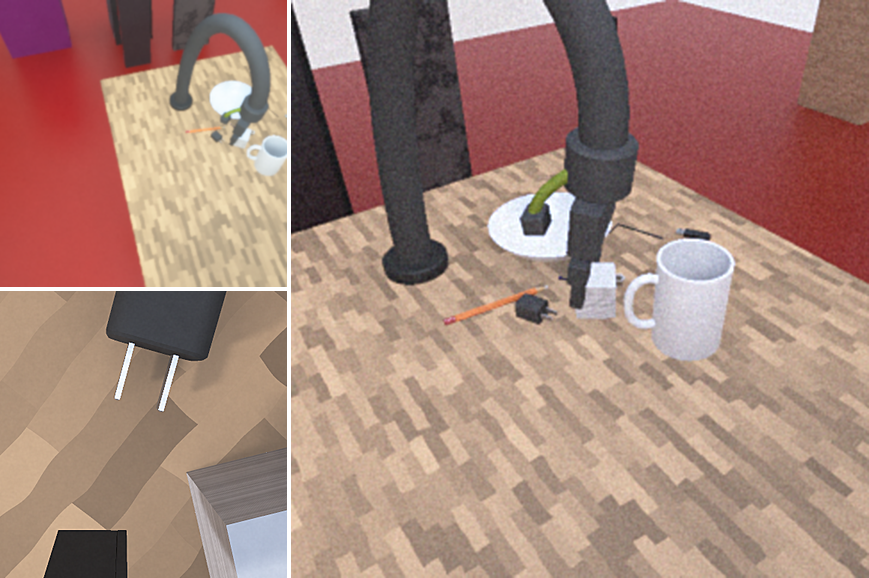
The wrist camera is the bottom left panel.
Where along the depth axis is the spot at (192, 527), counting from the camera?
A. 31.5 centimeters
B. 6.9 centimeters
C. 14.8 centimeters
C
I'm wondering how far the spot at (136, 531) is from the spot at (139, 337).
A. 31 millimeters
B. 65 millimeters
B
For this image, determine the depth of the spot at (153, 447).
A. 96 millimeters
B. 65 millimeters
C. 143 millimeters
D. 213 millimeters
C
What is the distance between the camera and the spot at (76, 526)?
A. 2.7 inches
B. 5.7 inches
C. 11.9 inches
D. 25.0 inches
B
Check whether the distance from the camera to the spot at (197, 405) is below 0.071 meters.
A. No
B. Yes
A
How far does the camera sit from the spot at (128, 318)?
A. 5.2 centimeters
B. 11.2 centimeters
B
